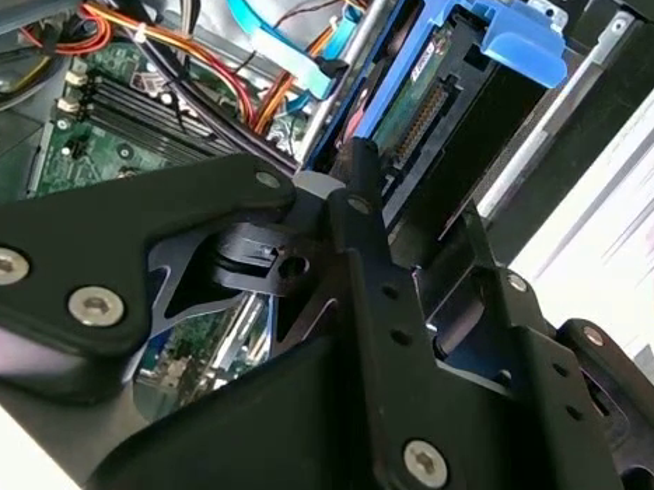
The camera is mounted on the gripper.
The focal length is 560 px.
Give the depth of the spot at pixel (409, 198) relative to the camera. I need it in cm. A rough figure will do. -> About 14 cm.
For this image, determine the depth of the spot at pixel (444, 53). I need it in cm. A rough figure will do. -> About 14 cm.
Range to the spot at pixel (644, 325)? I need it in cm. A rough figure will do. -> About 48 cm.
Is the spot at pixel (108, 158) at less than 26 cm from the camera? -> No.
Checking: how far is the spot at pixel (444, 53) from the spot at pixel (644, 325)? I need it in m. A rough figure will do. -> About 0.44 m.
